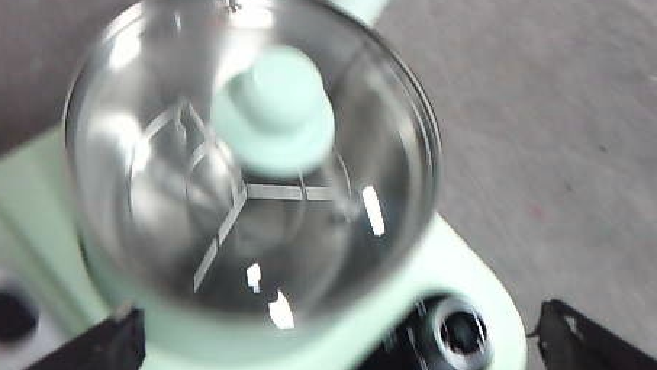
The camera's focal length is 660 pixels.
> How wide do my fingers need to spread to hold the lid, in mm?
roughly 43 millimeters
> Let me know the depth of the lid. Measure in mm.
roughly 249 millimeters
